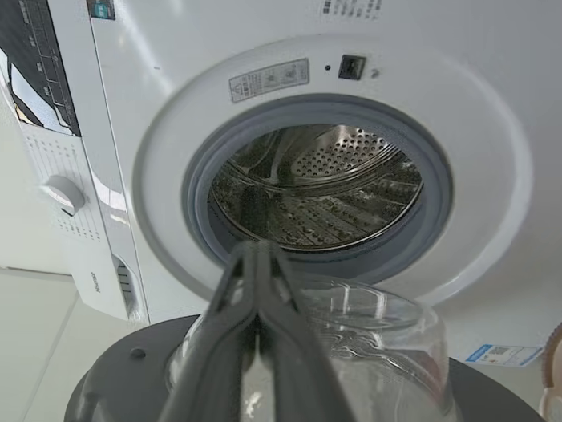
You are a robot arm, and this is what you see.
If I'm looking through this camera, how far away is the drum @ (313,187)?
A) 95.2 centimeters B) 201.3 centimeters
A
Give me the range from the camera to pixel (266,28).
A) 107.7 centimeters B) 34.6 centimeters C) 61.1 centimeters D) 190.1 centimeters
B
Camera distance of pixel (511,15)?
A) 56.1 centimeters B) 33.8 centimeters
B
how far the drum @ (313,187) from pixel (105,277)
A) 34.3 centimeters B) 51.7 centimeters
B
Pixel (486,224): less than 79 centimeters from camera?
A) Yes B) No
A
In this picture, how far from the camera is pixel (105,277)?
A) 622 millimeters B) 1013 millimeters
A
